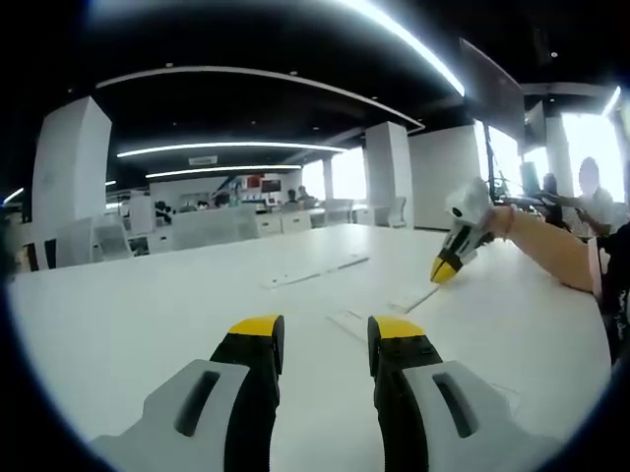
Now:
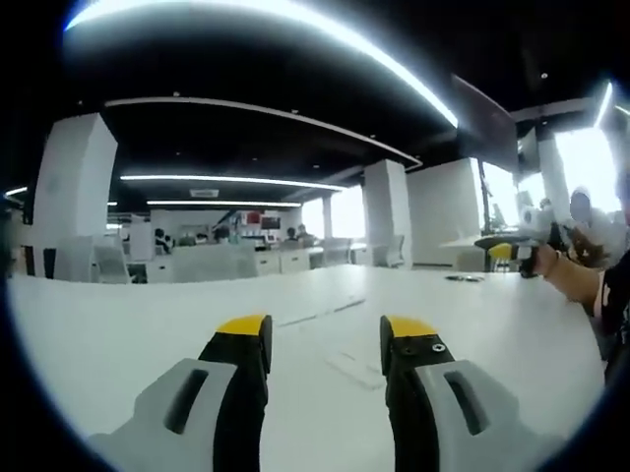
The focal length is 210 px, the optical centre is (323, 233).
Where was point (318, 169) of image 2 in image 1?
[318, 131]
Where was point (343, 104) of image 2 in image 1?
[343, 66]
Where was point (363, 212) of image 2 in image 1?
[365, 174]
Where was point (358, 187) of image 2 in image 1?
[359, 149]
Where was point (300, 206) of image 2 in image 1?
[300, 168]
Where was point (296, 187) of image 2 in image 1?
[296, 149]
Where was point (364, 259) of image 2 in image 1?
[366, 219]
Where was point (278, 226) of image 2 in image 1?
[278, 189]
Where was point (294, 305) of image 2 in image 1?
[297, 264]
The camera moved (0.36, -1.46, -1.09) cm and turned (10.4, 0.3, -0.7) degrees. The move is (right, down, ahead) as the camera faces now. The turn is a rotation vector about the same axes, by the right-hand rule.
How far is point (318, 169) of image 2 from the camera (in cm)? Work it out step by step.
Match in image 1: (318, 131)
Lens distortion: too large to triangulate
Estimated depth: about 459.1 cm
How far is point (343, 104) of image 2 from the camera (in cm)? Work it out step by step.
Match in image 1: (343, 66)
Lens distortion: too large to triangulate
Estimated depth: about 251.0 cm
